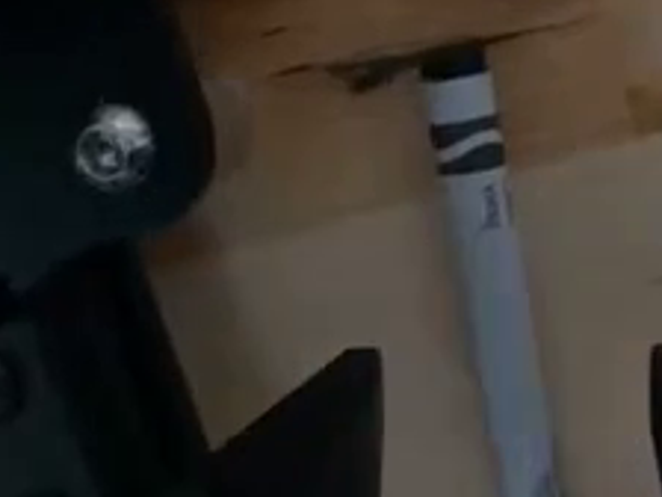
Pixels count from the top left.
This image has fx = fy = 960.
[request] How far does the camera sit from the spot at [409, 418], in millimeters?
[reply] approximately 136 millimeters
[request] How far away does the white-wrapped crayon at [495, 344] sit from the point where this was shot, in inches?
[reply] approximately 5.0 inches
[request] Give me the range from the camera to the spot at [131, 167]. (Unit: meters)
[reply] approximately 0.107 meters
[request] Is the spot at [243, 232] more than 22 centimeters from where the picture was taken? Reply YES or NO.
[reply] NO
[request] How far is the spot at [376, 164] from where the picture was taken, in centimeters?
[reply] approximately 12.7 centimeters
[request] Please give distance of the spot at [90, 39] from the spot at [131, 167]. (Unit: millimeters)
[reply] approximately 14 millimeters
